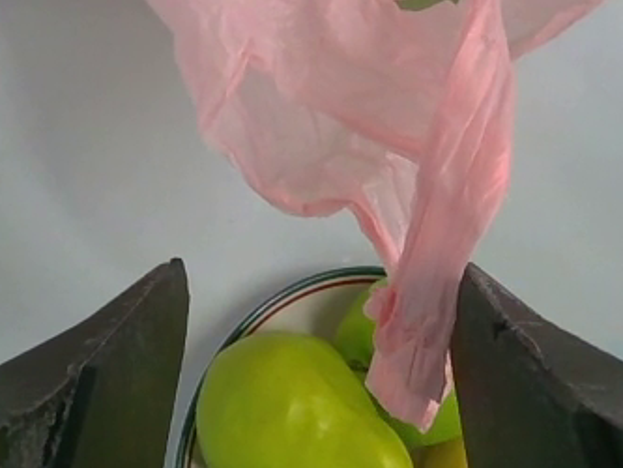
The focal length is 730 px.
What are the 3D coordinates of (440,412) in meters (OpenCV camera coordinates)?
(0.057, 0.078, 0.325)

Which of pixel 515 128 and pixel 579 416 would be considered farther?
pixel 515 128

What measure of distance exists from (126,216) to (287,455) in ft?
0.450

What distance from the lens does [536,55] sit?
476 mm

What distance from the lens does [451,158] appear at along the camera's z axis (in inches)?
5.77

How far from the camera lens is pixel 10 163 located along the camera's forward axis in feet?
1.085

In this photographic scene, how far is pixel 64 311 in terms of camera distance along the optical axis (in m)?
0.328

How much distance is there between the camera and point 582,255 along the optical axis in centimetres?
45.6

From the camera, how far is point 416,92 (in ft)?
0.566

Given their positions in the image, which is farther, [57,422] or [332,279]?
[332,279]

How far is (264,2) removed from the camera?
18.1cm

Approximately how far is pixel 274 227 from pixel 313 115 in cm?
19.4

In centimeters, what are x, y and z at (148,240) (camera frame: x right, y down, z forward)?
(-7.7, 0.3, 34.9)

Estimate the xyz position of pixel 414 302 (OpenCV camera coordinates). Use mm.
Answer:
(21, 14, 153)

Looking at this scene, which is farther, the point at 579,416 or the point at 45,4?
the point at 45,4

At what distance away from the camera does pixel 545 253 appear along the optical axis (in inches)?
17.52

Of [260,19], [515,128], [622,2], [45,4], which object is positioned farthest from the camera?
[622,2]

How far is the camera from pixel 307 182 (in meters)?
0.186

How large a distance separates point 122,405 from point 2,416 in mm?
30

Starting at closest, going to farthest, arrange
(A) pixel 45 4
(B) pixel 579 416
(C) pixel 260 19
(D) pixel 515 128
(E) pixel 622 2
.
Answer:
1. (B) pixel 579 416
2. (C) pixel 260 19
3. (A) pixel 45 4
4. (D) pixel 515 128
5. (E) pixel 622 2

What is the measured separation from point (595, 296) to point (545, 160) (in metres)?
0.091

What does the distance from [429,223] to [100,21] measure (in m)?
0.268

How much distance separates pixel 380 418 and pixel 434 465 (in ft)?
0.249
